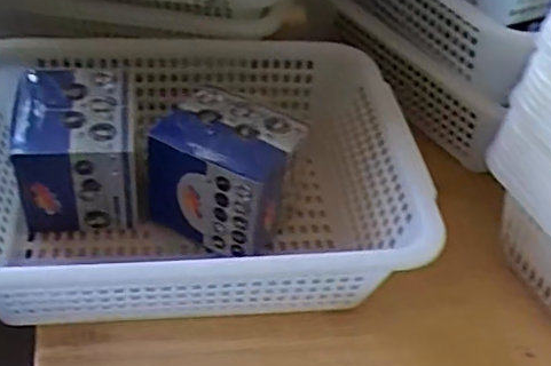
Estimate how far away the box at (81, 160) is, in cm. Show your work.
Edges: (73, 68), (73, 231)
True size ≈ 13.6 cm
Size in pixels = 231 − 68 = 163 px
Focal length ≈ 670 px
Depth = focal length × true size ÷ size in pixels = 670 × 13.6 ÷ 163 = 55.9 cm
